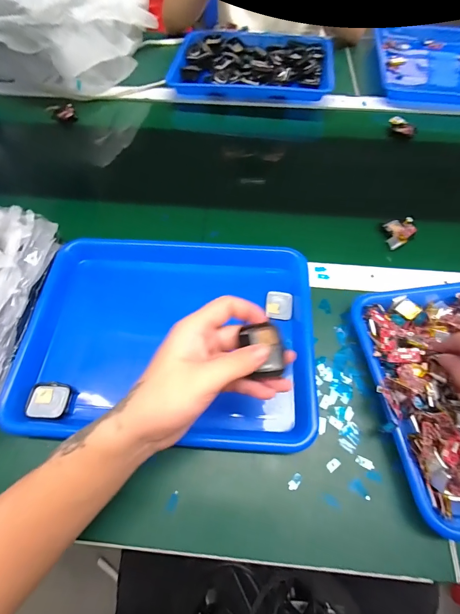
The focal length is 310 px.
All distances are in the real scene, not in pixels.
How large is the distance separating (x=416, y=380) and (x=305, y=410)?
0.393 ft

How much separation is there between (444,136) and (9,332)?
757 mm

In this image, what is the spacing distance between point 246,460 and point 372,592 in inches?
11.70

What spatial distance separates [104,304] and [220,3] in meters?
0.86

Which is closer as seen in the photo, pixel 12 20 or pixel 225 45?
pixel 12 20

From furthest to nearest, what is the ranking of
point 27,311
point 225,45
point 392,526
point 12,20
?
1. point 225,45
2. point 12,20
3. point 27,311
4. point 392,526

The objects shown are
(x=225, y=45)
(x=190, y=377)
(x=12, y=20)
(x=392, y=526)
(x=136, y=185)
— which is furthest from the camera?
(x=136, y=185)

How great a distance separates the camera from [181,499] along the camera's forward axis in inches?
12.07

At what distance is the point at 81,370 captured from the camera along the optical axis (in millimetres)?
458

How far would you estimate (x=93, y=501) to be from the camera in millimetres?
237

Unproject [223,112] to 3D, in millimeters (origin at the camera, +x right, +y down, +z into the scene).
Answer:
(-15, -416, 654)

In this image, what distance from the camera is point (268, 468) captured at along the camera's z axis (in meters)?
0.32

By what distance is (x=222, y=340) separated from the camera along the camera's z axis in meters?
0.26

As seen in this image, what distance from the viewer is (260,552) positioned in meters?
0.29

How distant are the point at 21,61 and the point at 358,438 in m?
0.87

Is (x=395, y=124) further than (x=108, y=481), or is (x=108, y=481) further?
(x=395, y=124)

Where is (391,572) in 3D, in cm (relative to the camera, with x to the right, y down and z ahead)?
(14.6, 24.1, 27.8)

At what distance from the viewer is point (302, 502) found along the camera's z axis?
30.4 cm

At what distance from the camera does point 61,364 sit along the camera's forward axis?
1.413ft

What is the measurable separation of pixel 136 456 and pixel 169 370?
7.3 cm

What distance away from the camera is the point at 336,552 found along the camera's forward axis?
28.5 cm

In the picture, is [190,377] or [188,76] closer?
[190,377]

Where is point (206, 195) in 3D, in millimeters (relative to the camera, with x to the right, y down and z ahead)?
(-77, -368, 1011)
